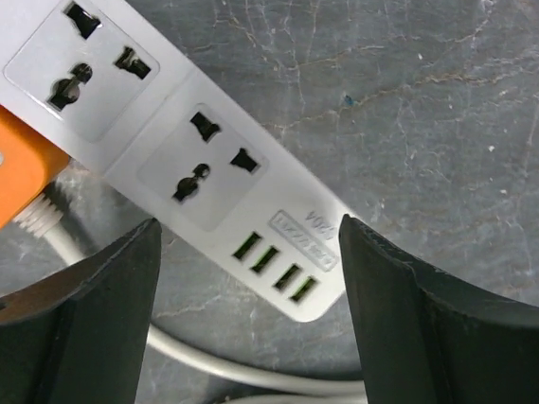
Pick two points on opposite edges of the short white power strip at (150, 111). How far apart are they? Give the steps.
True span ≈ 4.8 cm
Opposite edges: (101, 177), (190, 59)
Span in pixels = √((190 − 101)² + (177 − 59)²) = 148 px
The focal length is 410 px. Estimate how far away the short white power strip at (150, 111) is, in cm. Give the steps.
Depth = focal length × true span ÷ span in pixels = 410 × 4.8 ÷ 148 = 13.3 cm
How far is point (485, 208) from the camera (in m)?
0.212
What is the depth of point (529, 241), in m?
0.225
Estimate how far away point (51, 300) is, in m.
0.077
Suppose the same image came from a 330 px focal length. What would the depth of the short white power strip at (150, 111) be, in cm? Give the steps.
Depth = focal length × true span ÷ span in pixels = 330 × 4.8 ÷ 148 = 10.7 cm
